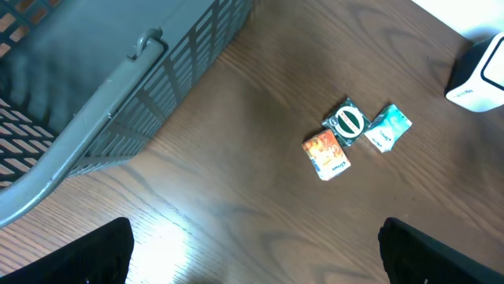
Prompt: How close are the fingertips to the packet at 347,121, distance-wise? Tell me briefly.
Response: Distance from the fingertips to the packet at 347,121: 0.397 metres.

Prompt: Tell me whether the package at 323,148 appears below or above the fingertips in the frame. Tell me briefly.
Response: The package at 323,148 appears above the fingertips in the frame.

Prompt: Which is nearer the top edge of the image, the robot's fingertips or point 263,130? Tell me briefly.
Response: Point 263,130 is nearer the top of the image than the robot's fingertips.

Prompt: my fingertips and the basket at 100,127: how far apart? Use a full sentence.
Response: The straight-line distance between the gripper tips and the basket is 0.138 metres.

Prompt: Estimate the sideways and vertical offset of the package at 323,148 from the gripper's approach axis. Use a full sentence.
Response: To center the package at 323,148 on the tool axis, the gripper moves 0.116 metres right and 0.126 metres down.

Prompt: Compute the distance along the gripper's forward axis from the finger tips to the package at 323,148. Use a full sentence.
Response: The package at 323,148 lies ahead of the gripper tips, along the gripper axis, by 0.310 metres.

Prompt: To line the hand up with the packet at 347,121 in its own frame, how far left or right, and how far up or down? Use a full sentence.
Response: To center the packet at 347,121 on the tool axis, the gripper moves 0.164 metres right and 0.093 metres down.

